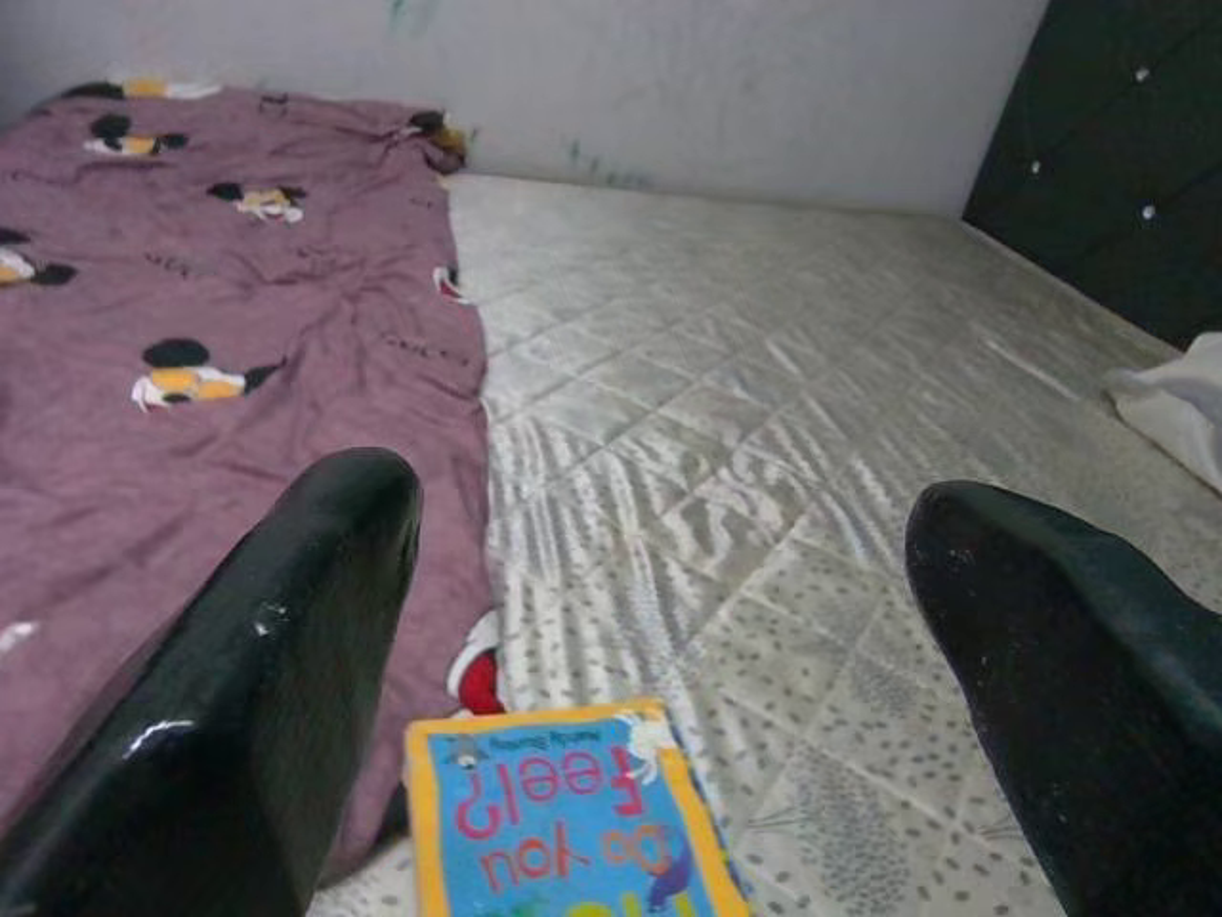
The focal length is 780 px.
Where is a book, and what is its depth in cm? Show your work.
Pixel: (571, 822)
Endpoints: (417, 824), (707, 807)
Span in pixels = sqrt((707 - 417)^2 + (824 - 807)^2) = 290 px
Actual span: about 15.8 cm
Distance = focal length * actual span / span in pixels = 780 * 15.8 / 290 = 42.5 cm
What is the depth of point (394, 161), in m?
1.22
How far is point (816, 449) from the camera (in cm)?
78.8
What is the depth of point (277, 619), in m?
0.06
